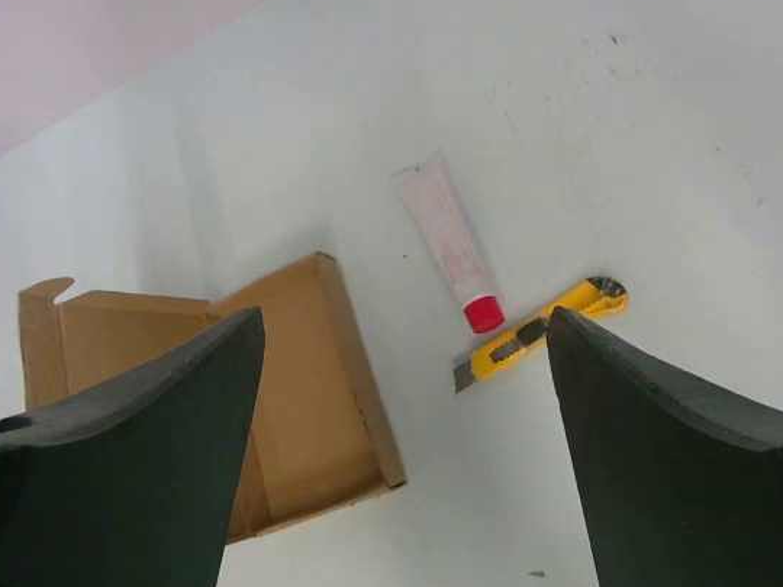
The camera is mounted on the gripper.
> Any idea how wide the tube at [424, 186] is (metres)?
Best guess: 0.037 metres.
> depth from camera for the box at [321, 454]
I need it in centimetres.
The box at [321, 454] sits about 47.4 centimetres away.
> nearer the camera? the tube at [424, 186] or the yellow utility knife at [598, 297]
The yellow utility knife is closer to the camera.
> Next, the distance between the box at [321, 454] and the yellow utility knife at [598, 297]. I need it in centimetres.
About 25.9 centimetres, straight-line.
